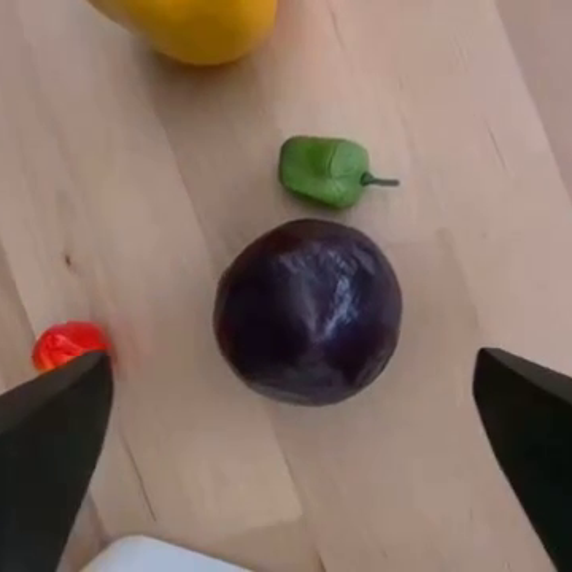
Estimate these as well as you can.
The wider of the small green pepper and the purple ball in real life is the purple ball.
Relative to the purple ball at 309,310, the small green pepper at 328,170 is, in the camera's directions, 1 centimetre to the right, 5 centimetres up and 3 centimetres forward.
